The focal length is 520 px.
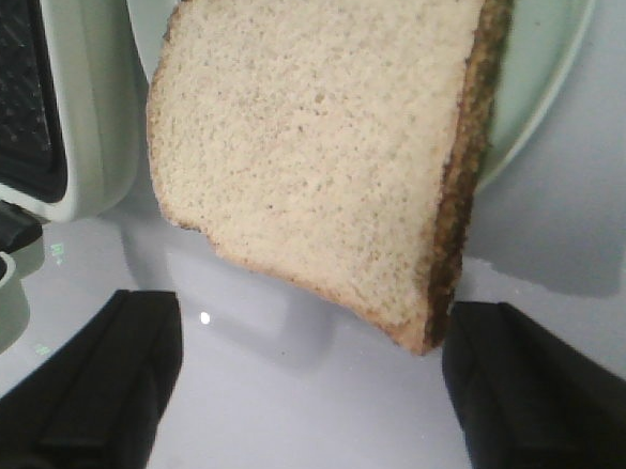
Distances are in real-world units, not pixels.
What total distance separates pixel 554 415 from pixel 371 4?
11.5cm

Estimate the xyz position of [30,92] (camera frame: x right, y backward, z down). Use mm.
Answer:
(-128, -237, -65)

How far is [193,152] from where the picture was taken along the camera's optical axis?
201 millimetres

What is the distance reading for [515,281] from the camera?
168 millimetres

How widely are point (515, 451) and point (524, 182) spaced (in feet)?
0.326

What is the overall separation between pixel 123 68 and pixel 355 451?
19.8 cm

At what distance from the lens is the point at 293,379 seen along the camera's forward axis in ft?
0.831

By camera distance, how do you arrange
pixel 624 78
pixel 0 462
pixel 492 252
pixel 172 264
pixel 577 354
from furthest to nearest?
pixel 172 264
pixel 492 252
pixel 624 78
pixel 577 354
pixel 0 462

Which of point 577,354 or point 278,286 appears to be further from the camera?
point 278,286

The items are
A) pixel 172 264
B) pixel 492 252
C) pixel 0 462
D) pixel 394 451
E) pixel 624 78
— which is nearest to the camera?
pixel 0 462

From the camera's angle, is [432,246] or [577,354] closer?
[577,354]

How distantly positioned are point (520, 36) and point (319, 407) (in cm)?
17.9

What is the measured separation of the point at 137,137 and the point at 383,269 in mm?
155

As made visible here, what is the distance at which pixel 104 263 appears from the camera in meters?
0.352

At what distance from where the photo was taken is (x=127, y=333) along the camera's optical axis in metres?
0.094

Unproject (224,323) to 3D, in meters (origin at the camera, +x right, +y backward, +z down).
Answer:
(-0.047, -0.279, 0.047)

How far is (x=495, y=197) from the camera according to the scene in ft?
0.535

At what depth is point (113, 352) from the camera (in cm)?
8.8

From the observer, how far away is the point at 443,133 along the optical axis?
0.438 feet

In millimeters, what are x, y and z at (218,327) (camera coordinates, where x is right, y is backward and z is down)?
(-50, -283, 50)

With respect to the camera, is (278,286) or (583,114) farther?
(278,286)

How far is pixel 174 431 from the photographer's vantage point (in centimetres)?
35.1

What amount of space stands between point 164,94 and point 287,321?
113 mm
